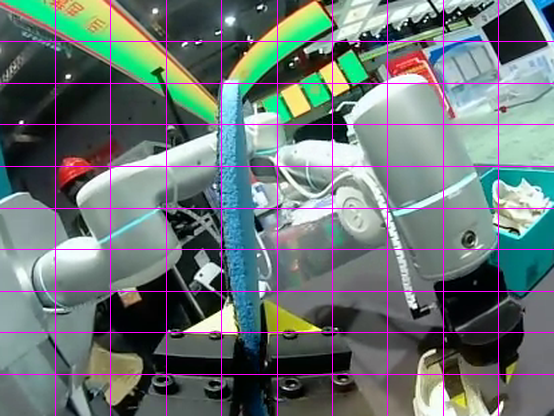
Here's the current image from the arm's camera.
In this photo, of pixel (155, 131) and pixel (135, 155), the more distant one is pixel (155, 131).
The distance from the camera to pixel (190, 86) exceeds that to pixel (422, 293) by 635 cm.
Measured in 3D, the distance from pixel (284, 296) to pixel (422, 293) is 55 cm.
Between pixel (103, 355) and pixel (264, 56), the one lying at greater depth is pixel (264, 56).
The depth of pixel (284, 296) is 105 cm.
